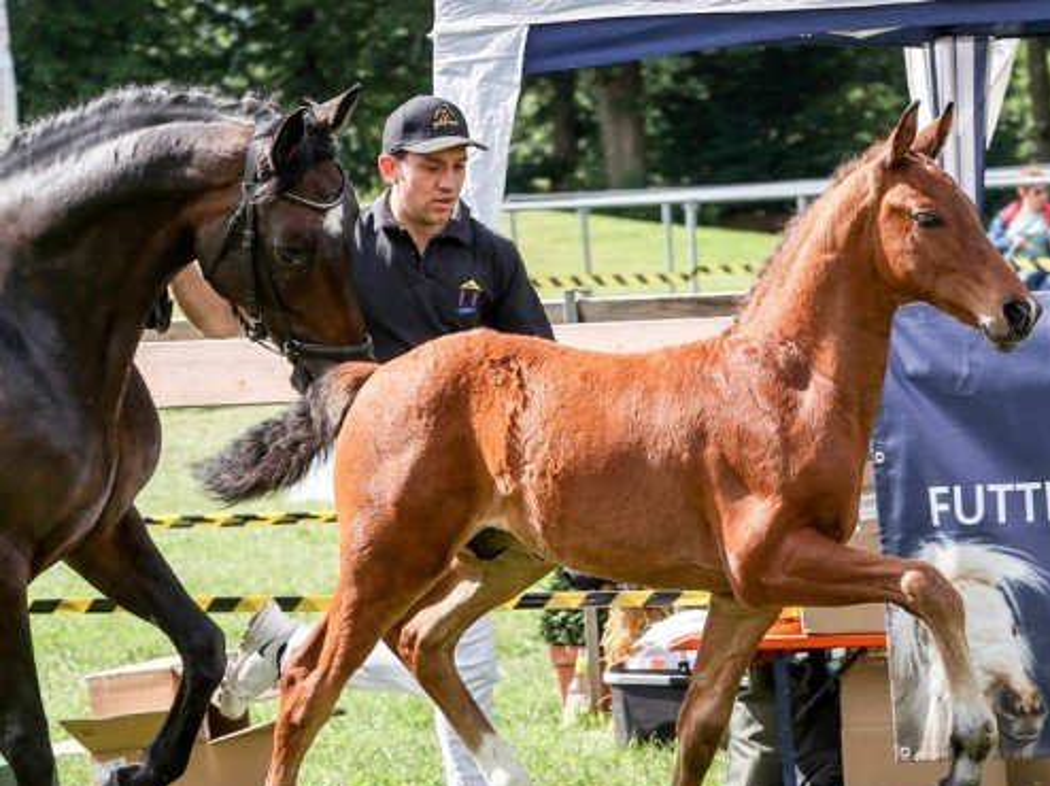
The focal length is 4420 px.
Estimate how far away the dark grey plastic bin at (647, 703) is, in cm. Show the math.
Edge pixels: (604, 682), (689, 682)
Actual size ≈ 32.1 cm
Size in pixels = 689 - 604 = 85 px
Distance = focal length * actual size / size in pixels = 4420 * 32.1 / 85 = 1669.2 cm
